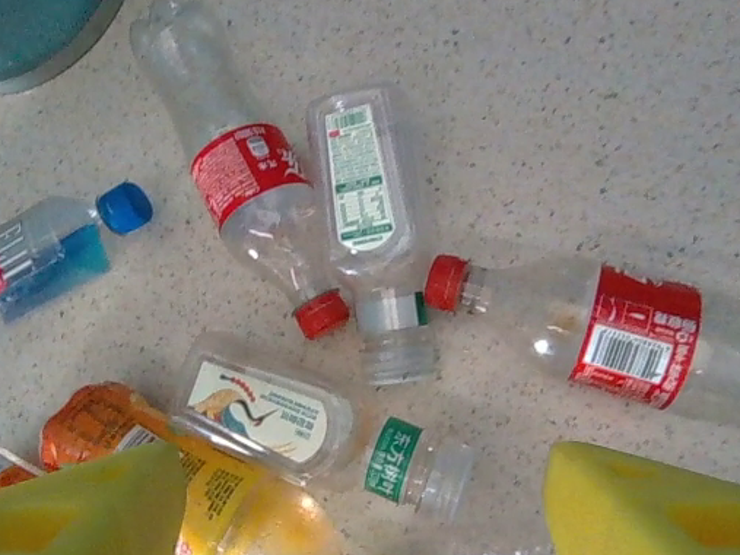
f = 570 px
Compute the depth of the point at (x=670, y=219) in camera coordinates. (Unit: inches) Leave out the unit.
12.8

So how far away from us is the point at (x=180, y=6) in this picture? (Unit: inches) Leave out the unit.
14.2

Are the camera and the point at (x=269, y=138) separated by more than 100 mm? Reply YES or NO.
YES

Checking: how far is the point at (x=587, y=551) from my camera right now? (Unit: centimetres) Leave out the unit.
8.0

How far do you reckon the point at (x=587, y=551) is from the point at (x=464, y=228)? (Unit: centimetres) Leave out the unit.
27.9

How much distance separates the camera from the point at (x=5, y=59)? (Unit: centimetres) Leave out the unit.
41.1

